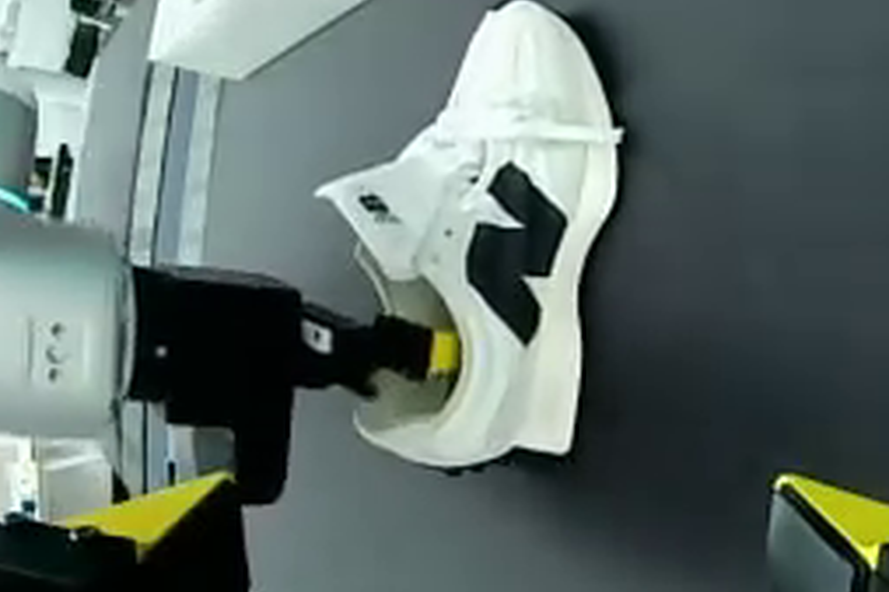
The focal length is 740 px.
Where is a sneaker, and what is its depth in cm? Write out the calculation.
Location: (477, 225)
Edge pixels: (360, 252), (606, 217)
Size in the image = sqrt((606 - 360)^2 + (252 - 217)^2) = 248 px
Real size: about 14.4 cm
Distance from the camera = focal length * real size / size in the image = 740 * 14.4 / 248 = 43.0 cm
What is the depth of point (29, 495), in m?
3.657
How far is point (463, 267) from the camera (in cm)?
39.5
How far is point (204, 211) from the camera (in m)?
1.057
